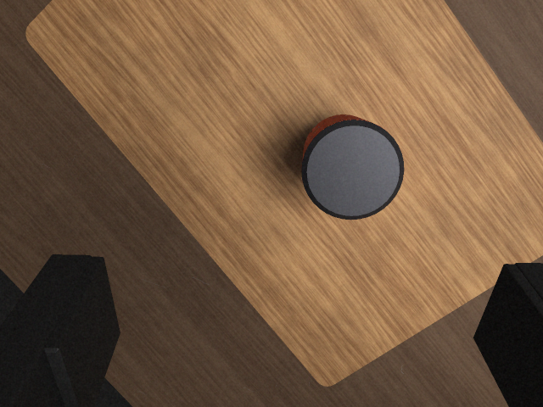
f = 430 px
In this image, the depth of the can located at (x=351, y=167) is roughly 31.2 cm.
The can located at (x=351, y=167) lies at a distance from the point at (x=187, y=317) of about 27.1 cm.
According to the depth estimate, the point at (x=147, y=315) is 48.1 cm from the camera.
